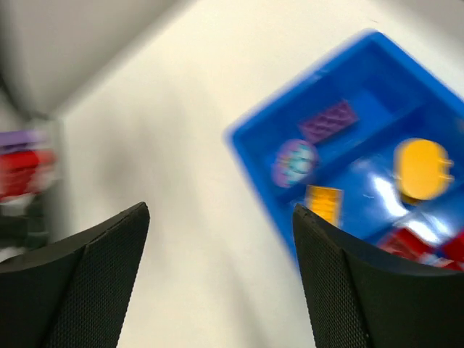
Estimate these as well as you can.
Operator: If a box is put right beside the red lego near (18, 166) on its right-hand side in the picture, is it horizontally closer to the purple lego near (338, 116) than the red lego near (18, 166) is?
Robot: yes
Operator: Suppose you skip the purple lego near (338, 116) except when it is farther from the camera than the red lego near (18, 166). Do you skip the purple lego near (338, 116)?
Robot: no
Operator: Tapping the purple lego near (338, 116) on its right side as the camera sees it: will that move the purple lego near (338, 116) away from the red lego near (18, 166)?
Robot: no
